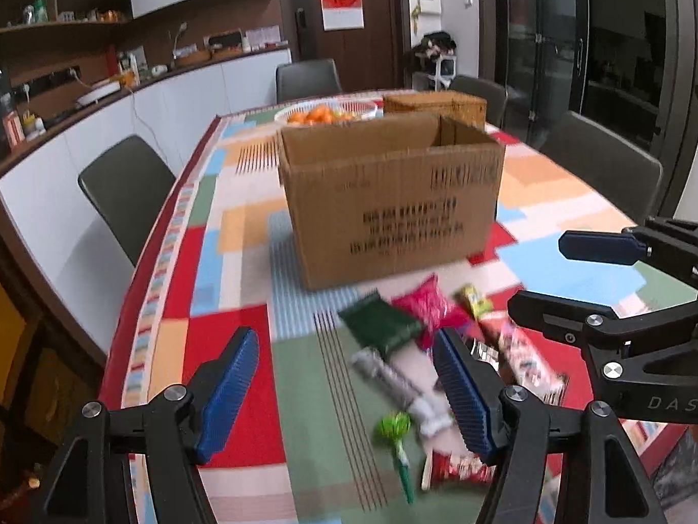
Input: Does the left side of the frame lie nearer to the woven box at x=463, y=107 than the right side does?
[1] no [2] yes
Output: 1
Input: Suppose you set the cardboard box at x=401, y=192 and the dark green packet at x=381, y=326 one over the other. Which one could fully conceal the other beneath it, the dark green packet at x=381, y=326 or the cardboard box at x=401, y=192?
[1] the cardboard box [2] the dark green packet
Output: 1
